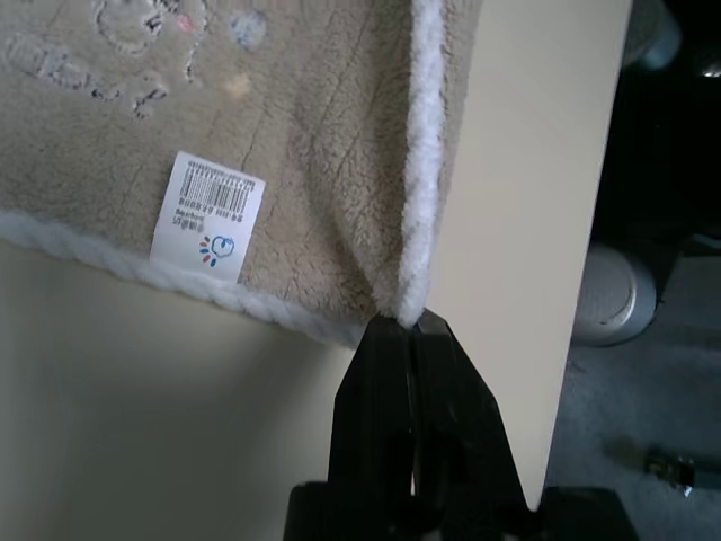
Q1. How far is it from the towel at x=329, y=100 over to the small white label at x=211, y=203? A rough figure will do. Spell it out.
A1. four centimetres

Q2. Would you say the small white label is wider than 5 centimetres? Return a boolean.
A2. false

